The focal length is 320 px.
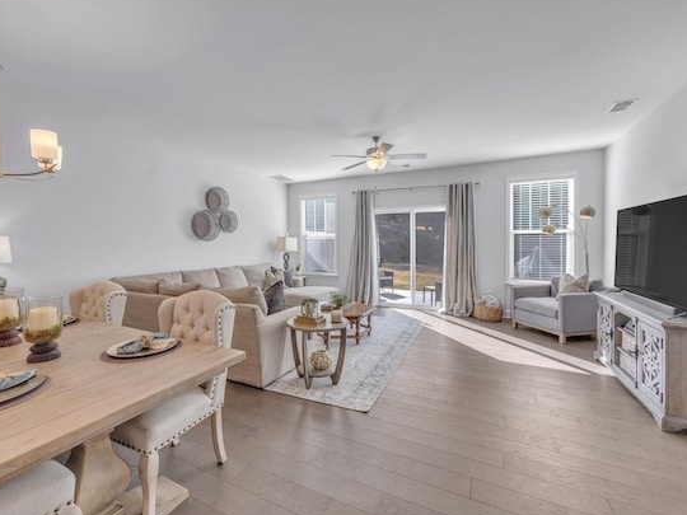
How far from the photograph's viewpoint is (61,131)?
3.37 m

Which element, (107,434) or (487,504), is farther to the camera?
(487,504)

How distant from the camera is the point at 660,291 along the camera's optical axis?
272 cm

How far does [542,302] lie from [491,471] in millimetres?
3394

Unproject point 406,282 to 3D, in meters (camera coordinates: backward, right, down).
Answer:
(-6.59, 1.24, 0.50)

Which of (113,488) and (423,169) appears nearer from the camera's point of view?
(113,488)

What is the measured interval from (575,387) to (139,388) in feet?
11.4

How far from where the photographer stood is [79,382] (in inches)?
49.5

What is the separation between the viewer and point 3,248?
270 cm

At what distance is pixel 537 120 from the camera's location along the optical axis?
151 inches

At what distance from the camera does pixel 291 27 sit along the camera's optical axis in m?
2.08

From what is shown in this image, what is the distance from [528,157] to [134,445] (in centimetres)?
619

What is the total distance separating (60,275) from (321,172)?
4307mm

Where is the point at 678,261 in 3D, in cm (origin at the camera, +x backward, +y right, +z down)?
(-253, 245, 2)

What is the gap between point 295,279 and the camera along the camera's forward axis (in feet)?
21.6

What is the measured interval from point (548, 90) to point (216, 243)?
4932mm

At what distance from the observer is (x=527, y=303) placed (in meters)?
4.81

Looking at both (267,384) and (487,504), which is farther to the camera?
(267,384)

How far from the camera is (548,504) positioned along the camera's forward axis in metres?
1.71

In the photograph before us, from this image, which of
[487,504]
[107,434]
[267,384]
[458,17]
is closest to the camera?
[107,434]

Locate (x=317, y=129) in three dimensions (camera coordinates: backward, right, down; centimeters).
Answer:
(-388, -33, -156)

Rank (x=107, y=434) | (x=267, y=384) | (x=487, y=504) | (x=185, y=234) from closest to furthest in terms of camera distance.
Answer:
(x=107, y=434), (x=487, y=504), (x=267, y=384), (x=185, y=234)

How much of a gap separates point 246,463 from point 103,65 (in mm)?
3045
